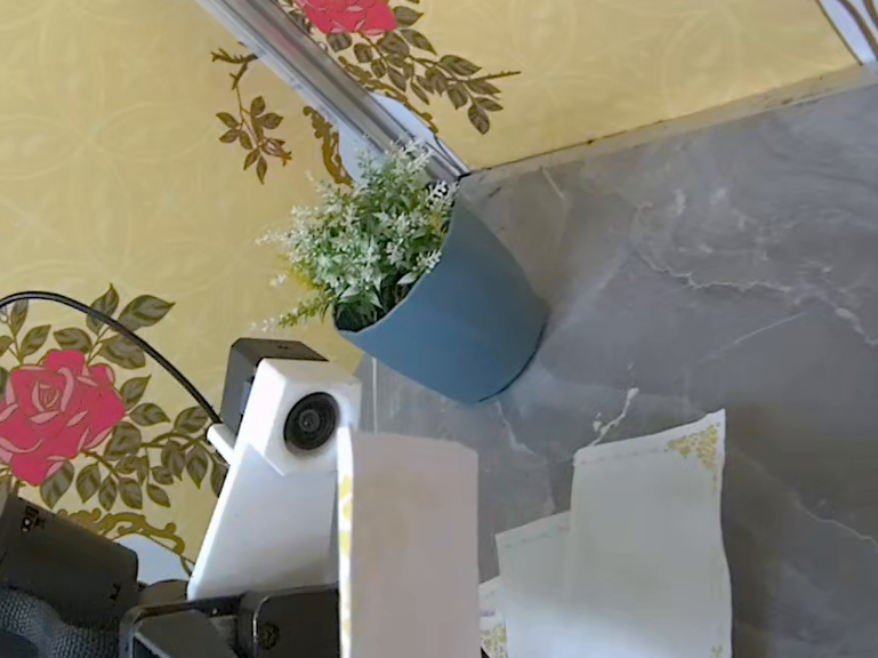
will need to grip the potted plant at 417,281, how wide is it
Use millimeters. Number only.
126

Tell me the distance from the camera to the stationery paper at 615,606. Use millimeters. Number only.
388

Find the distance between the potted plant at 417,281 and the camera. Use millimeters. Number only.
519

